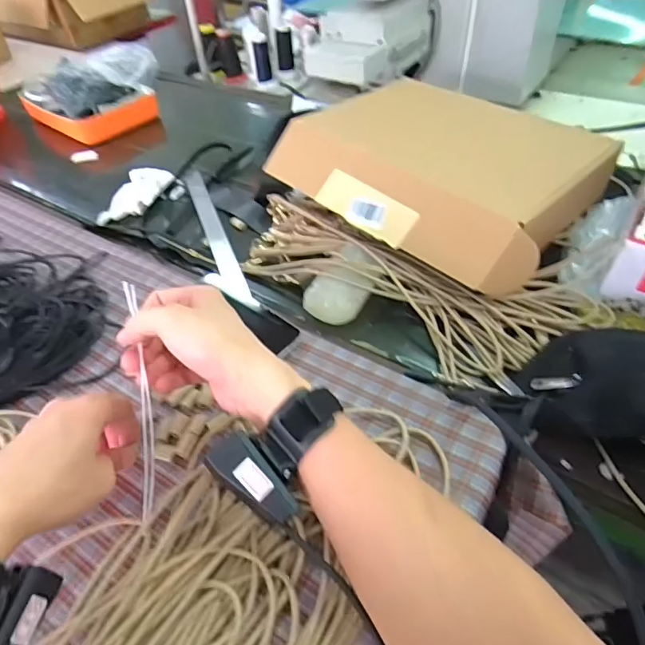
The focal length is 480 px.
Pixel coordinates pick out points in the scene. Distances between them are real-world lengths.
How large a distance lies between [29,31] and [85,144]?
33.13 inches

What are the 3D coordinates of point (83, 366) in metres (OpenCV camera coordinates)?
(-0.252, 0.046, 0.505)

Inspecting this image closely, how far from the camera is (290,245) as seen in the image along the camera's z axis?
0.653 metres

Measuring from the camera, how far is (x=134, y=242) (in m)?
0.704

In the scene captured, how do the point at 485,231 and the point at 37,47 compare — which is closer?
the point at 485,231

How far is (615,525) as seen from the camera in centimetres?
41.3

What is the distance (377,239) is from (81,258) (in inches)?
15.26

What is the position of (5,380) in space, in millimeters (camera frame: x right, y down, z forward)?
(-317, 58, 479)

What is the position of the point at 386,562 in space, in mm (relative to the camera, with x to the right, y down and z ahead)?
(39, 145, 291)

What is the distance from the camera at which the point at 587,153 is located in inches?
22.96

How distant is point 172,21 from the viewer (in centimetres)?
170.3

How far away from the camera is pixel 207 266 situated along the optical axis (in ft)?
2.138

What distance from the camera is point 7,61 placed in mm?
1336

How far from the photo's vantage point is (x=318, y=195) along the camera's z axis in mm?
631

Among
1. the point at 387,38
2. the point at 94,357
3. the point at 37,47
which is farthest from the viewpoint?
the point at 37,47

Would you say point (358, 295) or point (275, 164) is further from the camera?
point (275, 164)

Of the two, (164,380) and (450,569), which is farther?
(164,380)

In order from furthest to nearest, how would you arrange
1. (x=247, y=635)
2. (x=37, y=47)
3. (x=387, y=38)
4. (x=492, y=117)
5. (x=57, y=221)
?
(x=37, y=47) > (x=387, y=38) > (x=57, y=221) > (x=492, y=117) > (x=247, y=635)

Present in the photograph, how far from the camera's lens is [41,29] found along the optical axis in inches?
56.15

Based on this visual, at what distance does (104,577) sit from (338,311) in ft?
1.088

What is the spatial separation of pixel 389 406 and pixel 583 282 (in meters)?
0.276

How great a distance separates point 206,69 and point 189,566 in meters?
1.254
